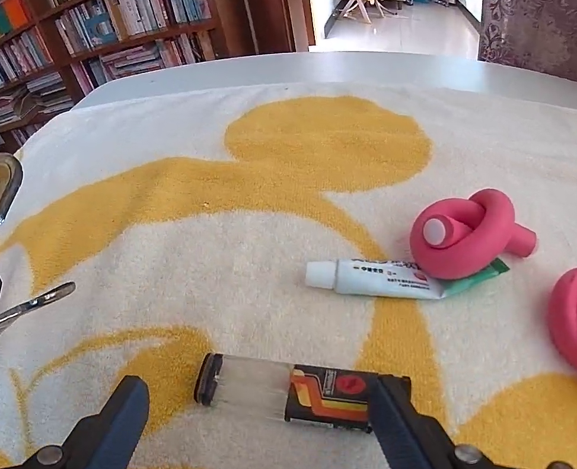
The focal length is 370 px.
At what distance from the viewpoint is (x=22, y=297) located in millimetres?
183

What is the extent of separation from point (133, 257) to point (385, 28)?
125.70 inches

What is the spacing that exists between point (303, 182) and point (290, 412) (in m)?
0.142

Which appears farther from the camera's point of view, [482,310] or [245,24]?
[245,24]

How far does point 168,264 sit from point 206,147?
11.7cm

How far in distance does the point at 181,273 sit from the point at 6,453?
13.5cm

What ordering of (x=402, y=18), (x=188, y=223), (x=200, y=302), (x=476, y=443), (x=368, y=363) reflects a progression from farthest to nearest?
(x=402, y=18), (x=188, y=223), (x=200, y=302), (x=368, y=363), (x=476, y=443)

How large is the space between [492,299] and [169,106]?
332 millimetres

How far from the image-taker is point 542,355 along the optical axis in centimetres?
12.5

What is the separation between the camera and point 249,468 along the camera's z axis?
0.110 meters

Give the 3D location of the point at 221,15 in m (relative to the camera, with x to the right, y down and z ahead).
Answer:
(-0.201, -0.738, 1.036)

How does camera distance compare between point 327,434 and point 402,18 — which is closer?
point 327,434

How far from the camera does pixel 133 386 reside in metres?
0.094

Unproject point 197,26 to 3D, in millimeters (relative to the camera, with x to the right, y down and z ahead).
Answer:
(-290, -729, 1084)

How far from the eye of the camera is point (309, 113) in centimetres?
28.8

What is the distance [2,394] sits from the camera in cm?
13.5

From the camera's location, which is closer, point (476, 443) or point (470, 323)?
point (476, 443)

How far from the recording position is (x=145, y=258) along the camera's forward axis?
19.2cm

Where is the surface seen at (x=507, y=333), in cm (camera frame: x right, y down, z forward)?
(9.8, 4.0, 13.6)

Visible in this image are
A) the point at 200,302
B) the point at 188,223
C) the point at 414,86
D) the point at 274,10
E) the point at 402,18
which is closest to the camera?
the point at 200,302

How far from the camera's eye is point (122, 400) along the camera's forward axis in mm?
86

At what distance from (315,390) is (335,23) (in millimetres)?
3327

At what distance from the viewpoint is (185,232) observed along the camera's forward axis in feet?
0.666
